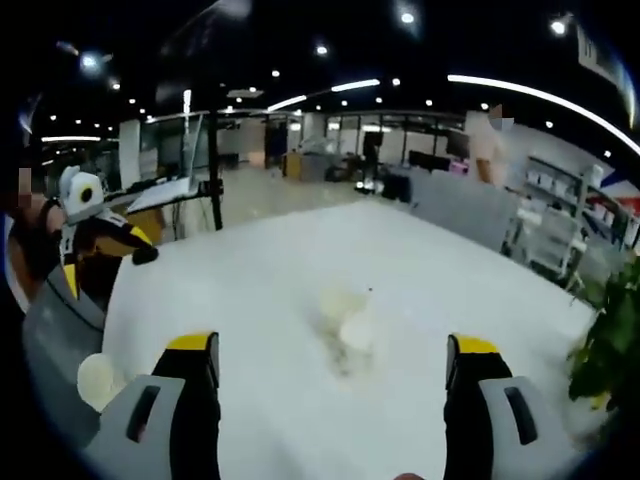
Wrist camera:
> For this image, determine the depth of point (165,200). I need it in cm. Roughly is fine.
50 centimetres
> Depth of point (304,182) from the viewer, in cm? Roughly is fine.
527 centimetres
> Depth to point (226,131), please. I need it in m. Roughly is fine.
5.16 metres
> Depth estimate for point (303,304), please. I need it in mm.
394 millimetres
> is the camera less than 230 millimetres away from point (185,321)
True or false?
False
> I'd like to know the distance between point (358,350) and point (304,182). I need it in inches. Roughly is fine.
211 inches
